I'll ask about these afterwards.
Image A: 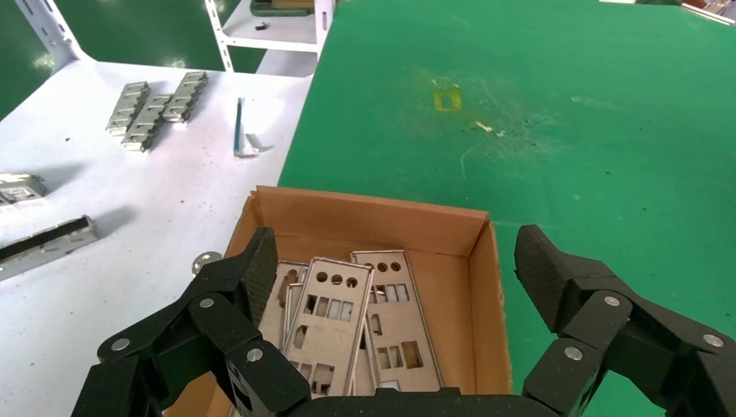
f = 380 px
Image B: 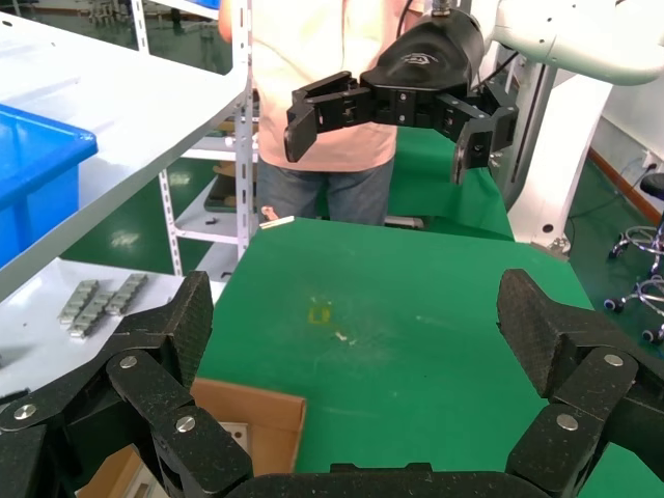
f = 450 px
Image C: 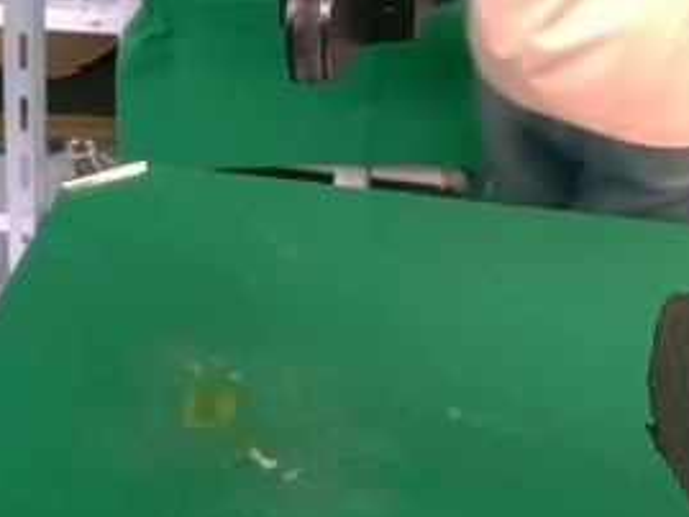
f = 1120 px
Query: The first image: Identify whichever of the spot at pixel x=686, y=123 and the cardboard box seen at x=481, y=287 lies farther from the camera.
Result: The spot at pixel x=686, y=123.
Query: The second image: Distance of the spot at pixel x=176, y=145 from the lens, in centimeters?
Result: About 51.1 centimeters.
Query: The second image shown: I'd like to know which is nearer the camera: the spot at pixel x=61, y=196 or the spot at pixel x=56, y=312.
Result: The spot at pixel x=61, y=196.
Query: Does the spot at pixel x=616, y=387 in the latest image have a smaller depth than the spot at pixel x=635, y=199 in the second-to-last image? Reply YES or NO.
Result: YES.
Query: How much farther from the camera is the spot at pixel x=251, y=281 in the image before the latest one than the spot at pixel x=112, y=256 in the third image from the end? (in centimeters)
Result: 32.7 centimeters.
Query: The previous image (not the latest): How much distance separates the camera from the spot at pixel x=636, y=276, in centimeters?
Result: About 237.7 centimeters.
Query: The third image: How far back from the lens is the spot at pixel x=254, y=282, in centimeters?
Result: About 80.4 centimeters.
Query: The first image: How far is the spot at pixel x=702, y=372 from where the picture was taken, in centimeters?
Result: About 8.4 centimeters.
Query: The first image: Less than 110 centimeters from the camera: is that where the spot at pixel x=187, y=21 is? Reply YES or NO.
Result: NO.
